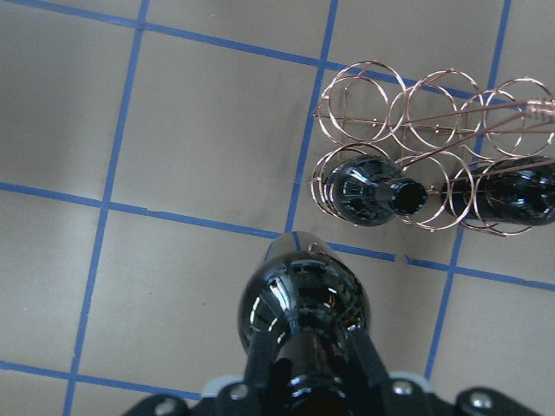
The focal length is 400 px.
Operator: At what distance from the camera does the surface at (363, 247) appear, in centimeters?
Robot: 55.7 centimeters
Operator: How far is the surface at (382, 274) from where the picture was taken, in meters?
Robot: 0.561 meters
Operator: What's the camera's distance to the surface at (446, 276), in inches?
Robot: 22.3 inches
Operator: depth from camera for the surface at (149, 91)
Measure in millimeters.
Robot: 527 millimeters
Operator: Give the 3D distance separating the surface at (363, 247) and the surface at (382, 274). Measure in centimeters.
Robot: 4.7 centimeters
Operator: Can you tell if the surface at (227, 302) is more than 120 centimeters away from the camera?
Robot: nope
